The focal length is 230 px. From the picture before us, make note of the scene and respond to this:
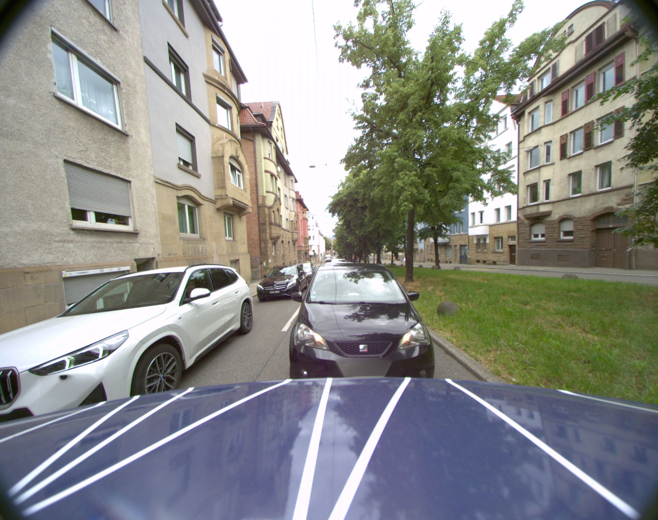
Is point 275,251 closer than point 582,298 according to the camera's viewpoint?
No

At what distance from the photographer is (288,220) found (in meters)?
33.7

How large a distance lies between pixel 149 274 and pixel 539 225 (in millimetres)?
28857

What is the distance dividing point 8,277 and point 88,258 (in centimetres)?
159

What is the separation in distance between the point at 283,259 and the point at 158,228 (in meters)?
20.0

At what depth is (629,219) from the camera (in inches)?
208

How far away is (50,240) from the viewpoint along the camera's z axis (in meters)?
5.40

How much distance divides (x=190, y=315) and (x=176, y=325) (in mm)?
361

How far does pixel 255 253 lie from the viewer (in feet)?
74.1

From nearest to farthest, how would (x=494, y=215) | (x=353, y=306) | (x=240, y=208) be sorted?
(x=353, y=306)
(x=240, y=208)
(x=494, y=215)

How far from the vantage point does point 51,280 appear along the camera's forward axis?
17.5 ft

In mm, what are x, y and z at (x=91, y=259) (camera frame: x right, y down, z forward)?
(-6496, -79, 6279)

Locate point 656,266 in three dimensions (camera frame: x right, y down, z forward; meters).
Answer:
(18.63, 0.22, 13.20)

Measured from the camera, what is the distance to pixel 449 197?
25.7 ft

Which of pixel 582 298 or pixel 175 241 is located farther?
pixel 175 241

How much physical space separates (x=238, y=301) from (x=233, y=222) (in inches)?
477

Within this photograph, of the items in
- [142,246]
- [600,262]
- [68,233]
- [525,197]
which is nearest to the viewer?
[68,233]

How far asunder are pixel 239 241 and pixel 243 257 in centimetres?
118

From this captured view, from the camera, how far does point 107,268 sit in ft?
21.9

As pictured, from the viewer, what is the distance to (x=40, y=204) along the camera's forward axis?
5.25 meters

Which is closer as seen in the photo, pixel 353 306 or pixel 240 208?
pixel 353 306

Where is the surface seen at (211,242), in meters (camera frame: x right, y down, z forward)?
(-6.39, -1.10, 12.38)

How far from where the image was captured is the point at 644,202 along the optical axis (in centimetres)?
492
